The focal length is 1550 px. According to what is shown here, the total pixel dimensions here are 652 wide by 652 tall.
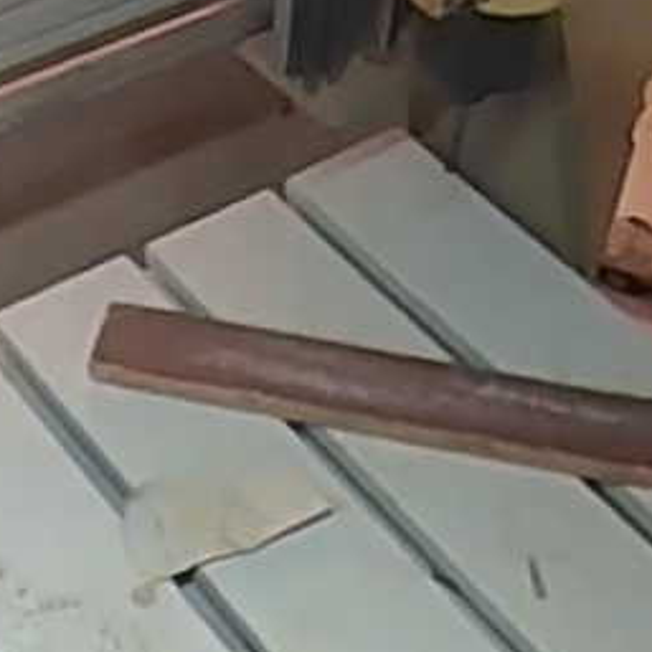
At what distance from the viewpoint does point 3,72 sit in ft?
2.478

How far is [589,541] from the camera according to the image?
0.770 metres

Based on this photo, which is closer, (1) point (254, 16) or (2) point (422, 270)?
(1) point (254, 16)

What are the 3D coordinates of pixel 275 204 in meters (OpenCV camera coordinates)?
(-0.030, -0.073, 0.921)

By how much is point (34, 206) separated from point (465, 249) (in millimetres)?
308

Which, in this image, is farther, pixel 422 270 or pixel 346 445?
pixel 422 270

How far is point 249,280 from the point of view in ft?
2.831

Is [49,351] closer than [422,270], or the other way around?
[49,351]

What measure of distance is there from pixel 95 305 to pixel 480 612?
26.3 cm

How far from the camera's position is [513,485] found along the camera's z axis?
0.788m

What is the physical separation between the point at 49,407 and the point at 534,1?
316 mm

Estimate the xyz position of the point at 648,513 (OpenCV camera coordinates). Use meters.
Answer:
(0.163, 0.095, 0.791)

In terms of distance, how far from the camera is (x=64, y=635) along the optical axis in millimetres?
711

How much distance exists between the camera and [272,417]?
0.800 meters

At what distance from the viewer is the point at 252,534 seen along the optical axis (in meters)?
0.751

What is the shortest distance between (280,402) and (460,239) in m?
0.172

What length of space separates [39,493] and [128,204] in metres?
0.345

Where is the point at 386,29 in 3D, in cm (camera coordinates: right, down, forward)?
(3.2, -15.8, 82.2)

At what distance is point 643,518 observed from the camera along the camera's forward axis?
79.0cm

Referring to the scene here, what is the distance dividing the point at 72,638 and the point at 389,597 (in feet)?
0.491

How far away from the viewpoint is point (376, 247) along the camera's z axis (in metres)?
0.911
